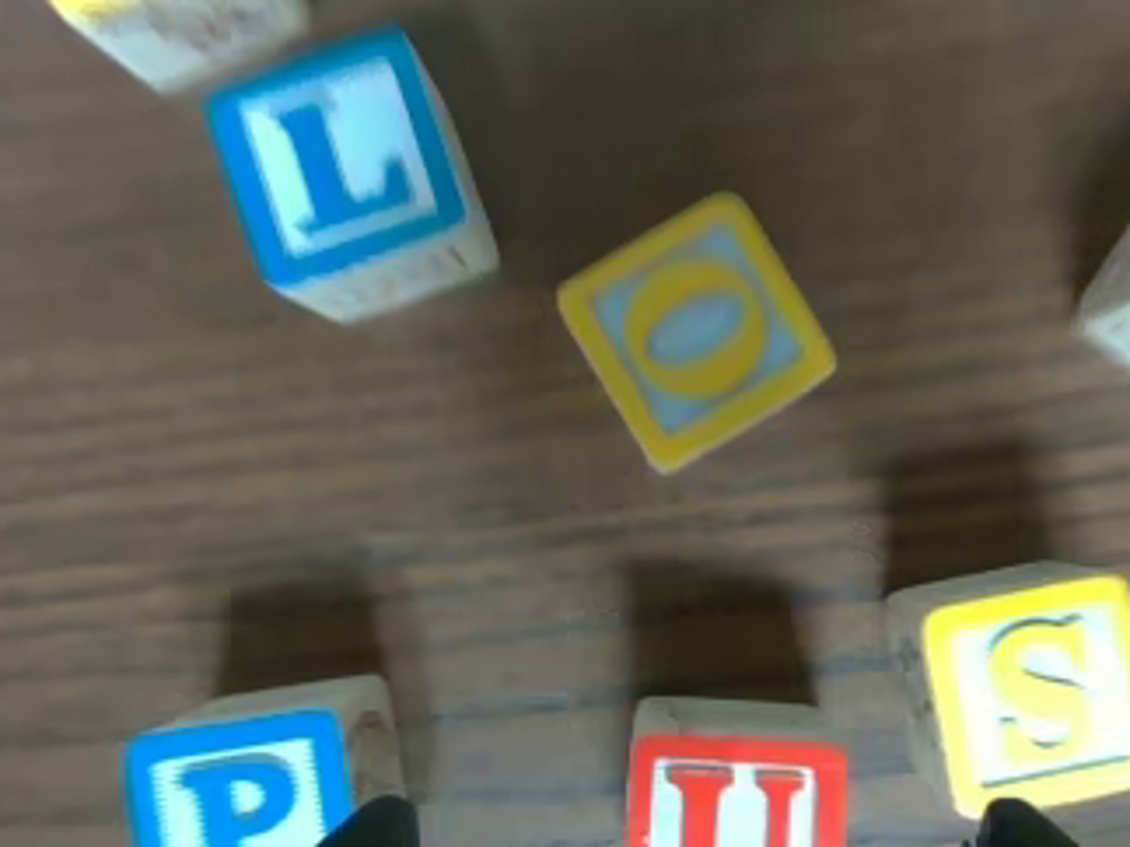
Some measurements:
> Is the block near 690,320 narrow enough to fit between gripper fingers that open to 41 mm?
yes
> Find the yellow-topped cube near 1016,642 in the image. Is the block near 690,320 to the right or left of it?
left
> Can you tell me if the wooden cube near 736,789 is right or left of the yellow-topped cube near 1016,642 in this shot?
left
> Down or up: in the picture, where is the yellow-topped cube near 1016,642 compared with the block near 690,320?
down
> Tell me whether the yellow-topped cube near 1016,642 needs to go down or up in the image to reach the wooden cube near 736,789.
down
